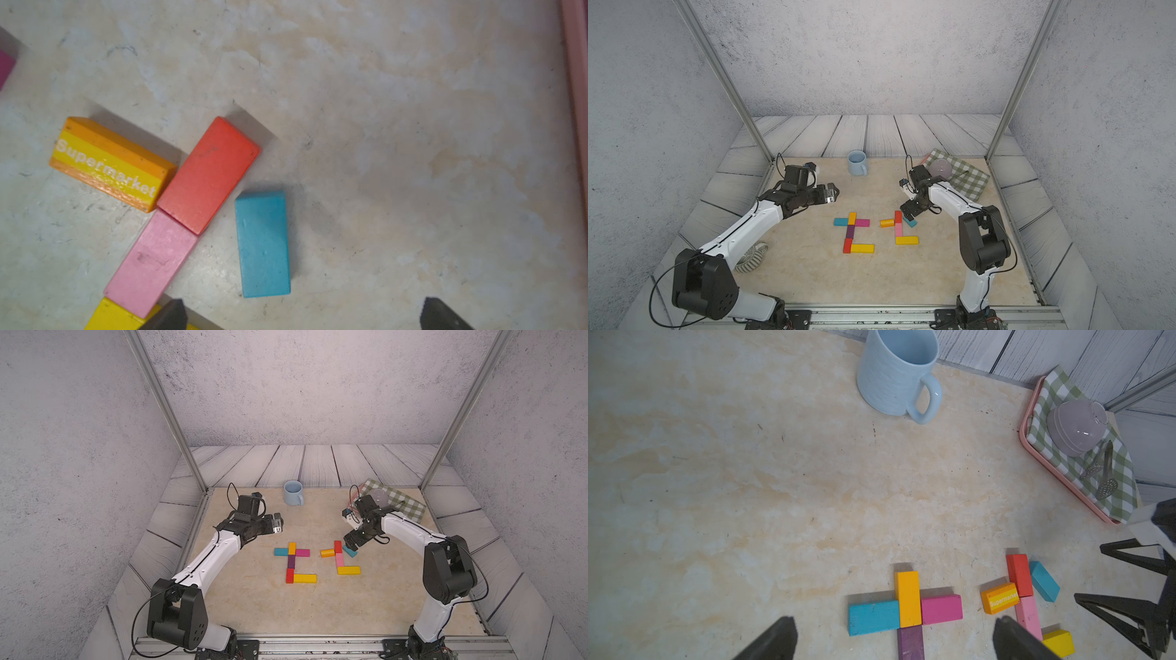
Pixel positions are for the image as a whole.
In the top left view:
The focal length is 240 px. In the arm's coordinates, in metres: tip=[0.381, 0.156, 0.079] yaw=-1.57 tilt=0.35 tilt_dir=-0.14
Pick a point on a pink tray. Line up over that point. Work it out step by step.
Pink tray: pixel (582, 123)
Where the gripper would land: (303, 232)
Offset right in the image ~ 0.177 m
Offset up in the image ~ 0.067 m
Image right, in the arm's axes = (cos(yaw), sin(yaw)) = (cos(-1.57), sin(-1.57)) = (0.001, -1.000)
Image up, in the arm's axes = (-sin(yaw), cos(yaw)) = (1.000, 0.001)
Move = offset right * image right + offset up * image up = 0.177 * (0.001, -1.000) + 0.067 * (1.000, 0.001) = (0.067, -0.177) m
New position = tip + move = (0.381, 0.156) + (0.067, -0.177) = (0.448, -0.021) m
Distance to move = sqrt(0.067**2 + (-0.177)**2) = 0.189 m
Lined up before the move (within 0.02 m)? 0.189 >= 0.02, so no
